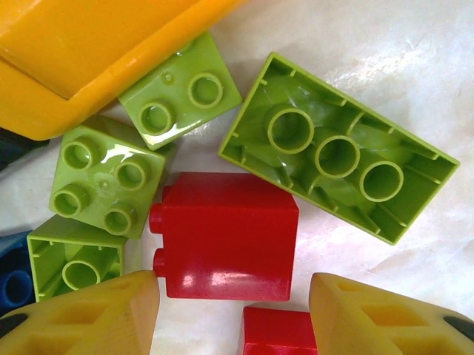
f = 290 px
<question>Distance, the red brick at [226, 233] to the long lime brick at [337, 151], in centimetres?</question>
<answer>4.4 cm.</answer>
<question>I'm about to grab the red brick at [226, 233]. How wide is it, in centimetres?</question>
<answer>3.8 cm.</answer>
